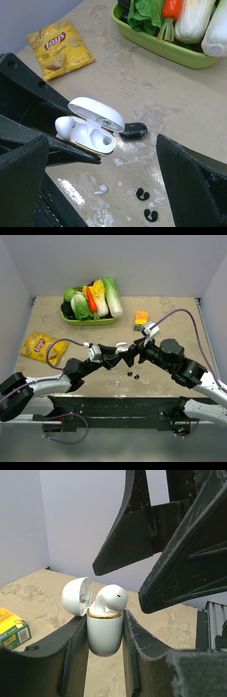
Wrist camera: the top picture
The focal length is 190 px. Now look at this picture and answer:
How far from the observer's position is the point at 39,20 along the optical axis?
0.690 m

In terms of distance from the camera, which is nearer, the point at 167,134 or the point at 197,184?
the point at 197,184

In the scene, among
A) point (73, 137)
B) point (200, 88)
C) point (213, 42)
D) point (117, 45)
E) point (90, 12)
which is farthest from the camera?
point (90, 12)

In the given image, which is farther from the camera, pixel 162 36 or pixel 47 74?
pixel 47 74

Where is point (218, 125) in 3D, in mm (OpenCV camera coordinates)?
(239, 27, 435)

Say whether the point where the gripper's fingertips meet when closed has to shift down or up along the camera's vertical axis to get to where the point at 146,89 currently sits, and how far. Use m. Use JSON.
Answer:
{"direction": "up", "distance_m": 0.084}

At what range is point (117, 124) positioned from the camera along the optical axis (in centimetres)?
15.5

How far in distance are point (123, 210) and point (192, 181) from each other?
340 millimetres

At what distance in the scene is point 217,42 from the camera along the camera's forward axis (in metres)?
0.379

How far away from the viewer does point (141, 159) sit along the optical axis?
425 mm

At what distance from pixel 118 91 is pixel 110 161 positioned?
0.638ft

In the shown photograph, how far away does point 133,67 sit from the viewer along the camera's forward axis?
21.60 inches

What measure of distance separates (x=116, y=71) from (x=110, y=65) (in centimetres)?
3.2

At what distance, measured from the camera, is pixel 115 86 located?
0.528 metres

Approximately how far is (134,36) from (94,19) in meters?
0.219

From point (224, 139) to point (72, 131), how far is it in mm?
384

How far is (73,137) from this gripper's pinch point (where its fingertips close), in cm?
2.6

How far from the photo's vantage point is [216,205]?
7.1 cm

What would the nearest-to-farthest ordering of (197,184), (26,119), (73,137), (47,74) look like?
(197,184) < (73,137) < (26,119) < (47,74)

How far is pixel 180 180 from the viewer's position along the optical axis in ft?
0.335

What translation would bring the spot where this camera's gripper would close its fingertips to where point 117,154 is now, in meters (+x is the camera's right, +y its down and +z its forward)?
(0.019, 0.077, 0.290)

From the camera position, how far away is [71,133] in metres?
0.158

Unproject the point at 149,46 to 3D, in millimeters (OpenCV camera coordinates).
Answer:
(101, -190, 537)

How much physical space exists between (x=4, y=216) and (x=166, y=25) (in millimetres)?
485

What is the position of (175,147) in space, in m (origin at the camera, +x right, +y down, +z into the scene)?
(0.037, 0.020, 0.113)

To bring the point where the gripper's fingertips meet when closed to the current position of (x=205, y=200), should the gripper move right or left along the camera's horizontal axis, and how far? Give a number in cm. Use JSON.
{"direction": "right", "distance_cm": 4.8}

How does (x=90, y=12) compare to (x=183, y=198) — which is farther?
(x=90, y=12)
